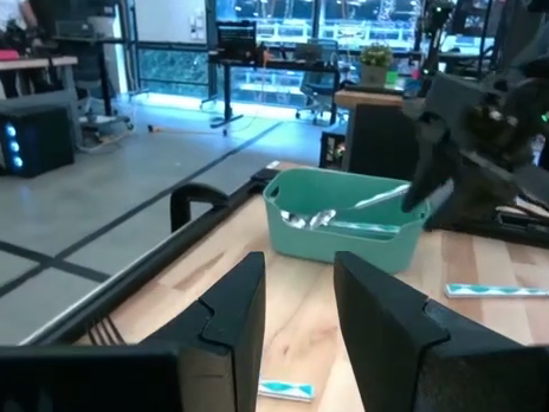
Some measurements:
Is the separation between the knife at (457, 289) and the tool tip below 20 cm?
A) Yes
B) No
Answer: B
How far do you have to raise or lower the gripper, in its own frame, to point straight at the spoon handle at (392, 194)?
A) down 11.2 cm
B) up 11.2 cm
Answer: A
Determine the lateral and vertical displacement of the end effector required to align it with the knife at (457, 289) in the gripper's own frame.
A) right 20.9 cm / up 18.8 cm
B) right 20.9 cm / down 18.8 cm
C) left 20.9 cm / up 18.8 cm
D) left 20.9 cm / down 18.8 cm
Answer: B
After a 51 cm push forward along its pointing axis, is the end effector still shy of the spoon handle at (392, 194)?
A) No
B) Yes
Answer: A
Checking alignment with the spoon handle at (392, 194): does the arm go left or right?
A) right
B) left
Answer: A
